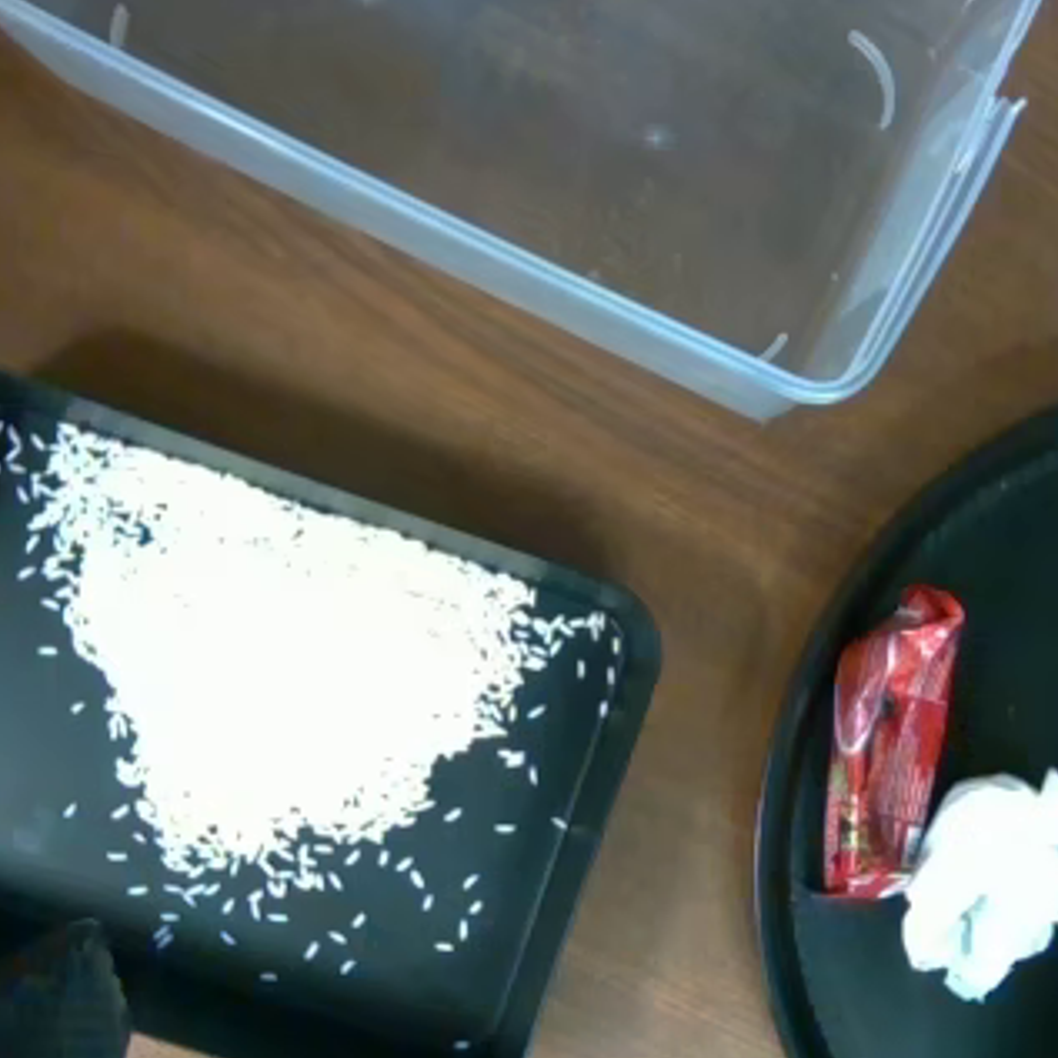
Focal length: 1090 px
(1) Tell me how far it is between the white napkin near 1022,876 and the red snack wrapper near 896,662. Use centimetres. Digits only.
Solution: 8.5
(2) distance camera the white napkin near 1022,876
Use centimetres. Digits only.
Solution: 37.2
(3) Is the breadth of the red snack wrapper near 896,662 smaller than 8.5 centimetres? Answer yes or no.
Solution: yes
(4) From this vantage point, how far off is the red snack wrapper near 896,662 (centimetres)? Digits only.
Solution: 37.9
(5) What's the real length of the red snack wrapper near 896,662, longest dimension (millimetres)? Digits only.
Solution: 110
